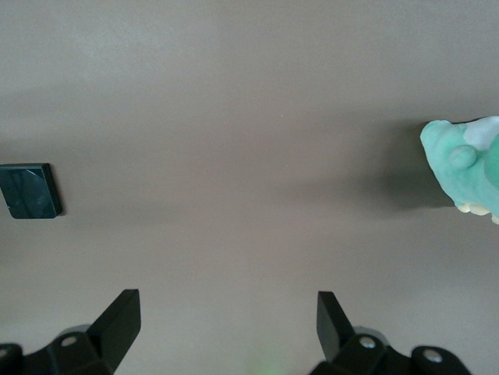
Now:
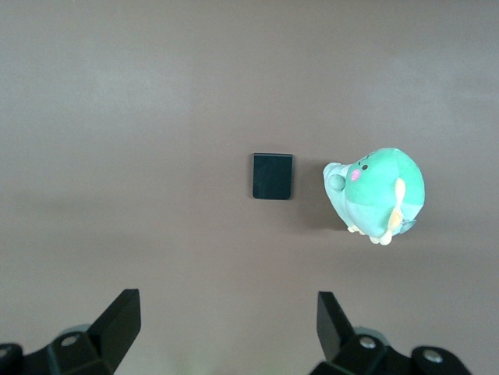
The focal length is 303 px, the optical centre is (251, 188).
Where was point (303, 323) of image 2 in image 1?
[392, 316]
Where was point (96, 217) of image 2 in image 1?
[124, 231]
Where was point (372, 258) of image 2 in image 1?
[482, 237]
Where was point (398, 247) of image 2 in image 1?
out of view
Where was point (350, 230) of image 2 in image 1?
[461, 208]
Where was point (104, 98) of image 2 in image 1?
[99, 74]
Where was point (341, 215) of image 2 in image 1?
[452, 193]
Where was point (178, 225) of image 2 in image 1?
[228, 227]
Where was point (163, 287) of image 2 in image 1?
[220, 298]
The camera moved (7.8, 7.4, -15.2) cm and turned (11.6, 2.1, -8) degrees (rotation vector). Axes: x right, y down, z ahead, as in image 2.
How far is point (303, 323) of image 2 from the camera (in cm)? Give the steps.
Same point in image 1: (392, 316)
Lens distortion: small
Corrected for the turn = (392, 316) rotated by (-11.6, -2.1, 8) degrees = (369, 414)
Shift in y = 414 - 323 = 91 px
Pixels from centre = 414 - 188 = 226 px
Depth = (focal length · move down - pixels from centre · move ahead) / shift = (303 · 7.4 - 226 · (-15.2)) / 91 = (2242.2 - (-3435.2)) / 91 = 5677.4 / 91 = 62.4 cm
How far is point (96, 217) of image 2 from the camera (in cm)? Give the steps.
Same point in image 1: (124, 231)
Lens distortion: small
Corrected for the turn = (124, 231) rotated by (-11.6, -2.1, 8) degrees = (95, 277)
Shift in y = 277 - 217 = 60 px
Pixels from centre = 277 - 188 = 89 px
Depth = (focal length · move down - pixels from centre · move ahead) / shift = (303 · 7.4 - 89 · (-15.2)) / 60 = (2242.2 - (-1352.8)) / 60 = 3595 / 60 = 59.9 cm
